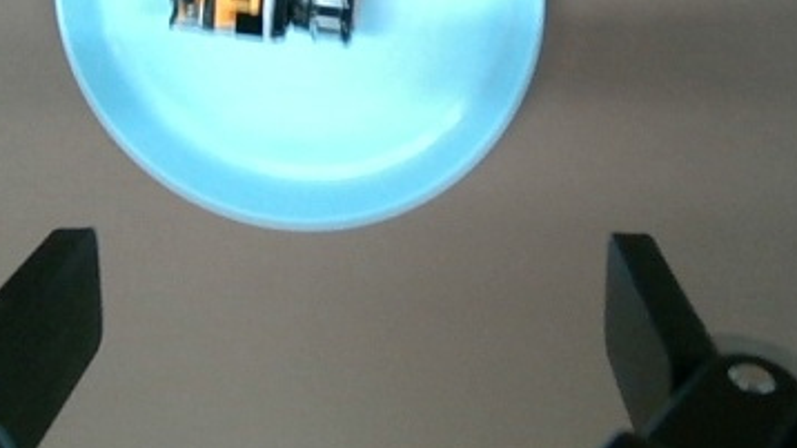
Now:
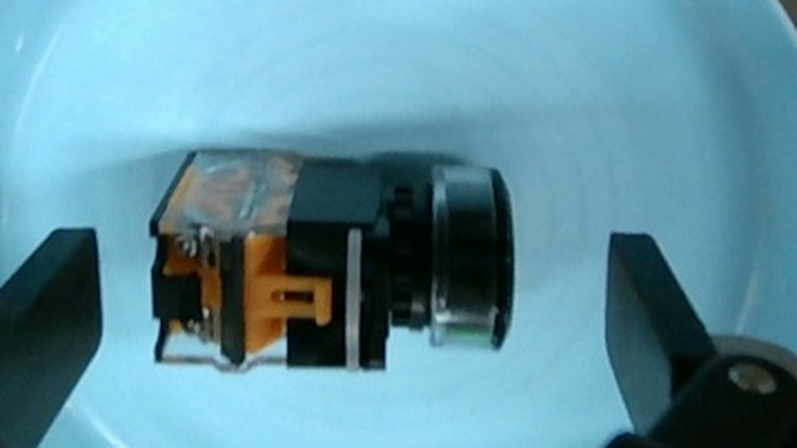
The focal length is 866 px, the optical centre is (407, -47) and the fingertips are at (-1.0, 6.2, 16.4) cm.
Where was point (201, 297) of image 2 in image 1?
out of view
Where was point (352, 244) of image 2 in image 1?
out of view
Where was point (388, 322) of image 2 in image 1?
[289, 21]
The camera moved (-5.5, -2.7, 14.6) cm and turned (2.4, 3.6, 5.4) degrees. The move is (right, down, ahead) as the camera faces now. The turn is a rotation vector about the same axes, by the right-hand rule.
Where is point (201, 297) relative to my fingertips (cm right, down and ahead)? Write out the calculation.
In image 1: out of view, so can't triangulate
Estimated depth ≈ 15.6 cm
Right of the camera = (x - centre x) * depth / focal length = (201 - 407) * 15.6 / 866 = -3.7 cm
Down from the camera = (y - centre y) * depth / focal length = (297 - (-47)) * 15.6 / 866 = 6.2 cm
From the fingertips = (right, down, depth) - fingertips = (-3.7, 6.2, 15.6) - (-1.0, 6.2, 16.4) = (-2.7, 0.0, -0.8) cm
Between the fingers? maybe
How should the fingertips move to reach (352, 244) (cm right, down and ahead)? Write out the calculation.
In image 1: out of view, so can't triangulate
Estimated depth ≈ 15.4 cm
Right of the camera = (x - centre x) * depth / focal length = (352 - 407) * 15.4 / 866 = -1.0 cm
Down from the camera = (y - centre y) * depth / focal length = (244 - (-47)) * 15.4 / 866 = 5.2 cm
From the fingertips = (right, down, depth) - fingertips = (-1.0, 5.2, 15.4) - (-1.0, 6.2, 16.4) = (0.0, -1.0, -1.0) cm
Between the fingers? maybe
